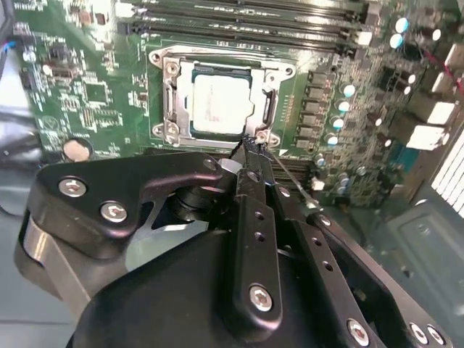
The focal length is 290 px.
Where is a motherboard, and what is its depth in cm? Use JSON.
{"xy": [126, 77], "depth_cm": 20.6}
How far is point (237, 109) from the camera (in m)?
0.212
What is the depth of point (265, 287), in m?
0.065
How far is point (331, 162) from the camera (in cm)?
24.6
